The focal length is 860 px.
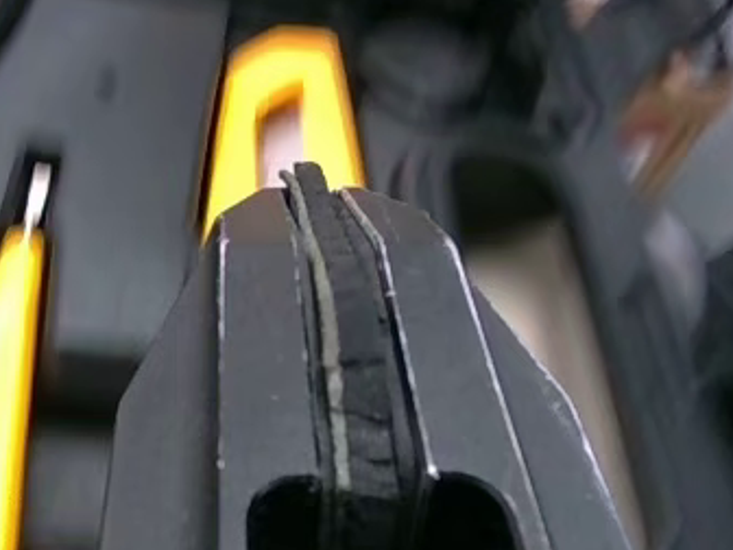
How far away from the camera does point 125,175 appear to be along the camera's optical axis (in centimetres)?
15.3

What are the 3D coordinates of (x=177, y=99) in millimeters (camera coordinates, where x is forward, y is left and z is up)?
(170, 38, 36)

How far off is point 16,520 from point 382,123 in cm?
11.9

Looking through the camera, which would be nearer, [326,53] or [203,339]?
[203,339]

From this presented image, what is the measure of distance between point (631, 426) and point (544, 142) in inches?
2.71

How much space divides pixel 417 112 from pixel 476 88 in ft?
0.065

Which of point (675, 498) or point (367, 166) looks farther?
point (367, 166)

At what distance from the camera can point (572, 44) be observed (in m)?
0.213

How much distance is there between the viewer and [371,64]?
20.5 centimetres

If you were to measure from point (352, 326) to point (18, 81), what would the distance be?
0.125m

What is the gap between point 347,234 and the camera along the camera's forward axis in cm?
7.5

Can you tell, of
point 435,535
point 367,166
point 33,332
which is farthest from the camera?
point 367,166

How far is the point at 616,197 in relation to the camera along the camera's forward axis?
0.179 m

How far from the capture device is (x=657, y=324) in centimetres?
15.4

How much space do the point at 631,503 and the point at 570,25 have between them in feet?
0.415

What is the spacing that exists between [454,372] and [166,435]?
2.1cm

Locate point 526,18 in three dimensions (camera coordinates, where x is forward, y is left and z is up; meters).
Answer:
(0.222, -0.040, 0.065)

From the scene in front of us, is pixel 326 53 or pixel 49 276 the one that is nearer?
pixel 49 276

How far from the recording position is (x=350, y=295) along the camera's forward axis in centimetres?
6.8

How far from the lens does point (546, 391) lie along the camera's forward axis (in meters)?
0.066

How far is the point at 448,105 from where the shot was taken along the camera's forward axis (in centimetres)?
20.2

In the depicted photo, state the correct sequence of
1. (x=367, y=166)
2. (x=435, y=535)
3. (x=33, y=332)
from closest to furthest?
(x=435, y=535)
(x=33, y=332)
(x=367, y=166)

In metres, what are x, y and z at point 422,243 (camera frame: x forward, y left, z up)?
(0.074, -0.005, 0.003)
